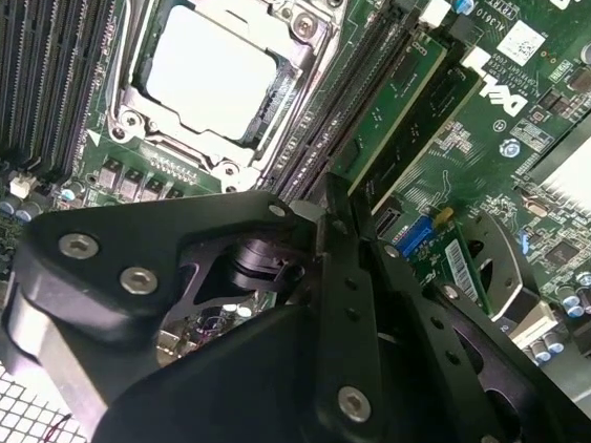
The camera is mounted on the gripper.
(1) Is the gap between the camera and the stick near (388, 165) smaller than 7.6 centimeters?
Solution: No.
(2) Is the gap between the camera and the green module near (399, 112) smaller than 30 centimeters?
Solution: Yes.
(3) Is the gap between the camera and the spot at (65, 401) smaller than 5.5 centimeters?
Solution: No.
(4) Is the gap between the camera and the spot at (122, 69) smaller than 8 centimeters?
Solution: No.
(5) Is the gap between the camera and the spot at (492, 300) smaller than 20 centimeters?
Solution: Yes.
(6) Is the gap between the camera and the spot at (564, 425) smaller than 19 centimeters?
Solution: Yes.
